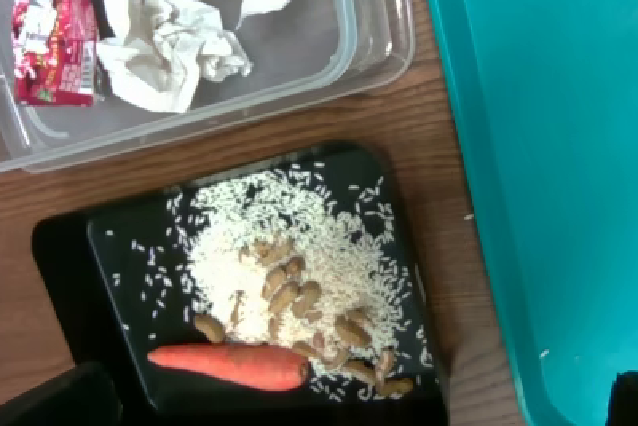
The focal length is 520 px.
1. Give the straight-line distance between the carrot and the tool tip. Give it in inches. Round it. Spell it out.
Eleven inches.
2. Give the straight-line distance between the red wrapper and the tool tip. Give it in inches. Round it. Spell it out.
Thirteen inches.
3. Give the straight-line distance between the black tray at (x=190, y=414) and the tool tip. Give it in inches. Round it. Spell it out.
Fourteen inches.
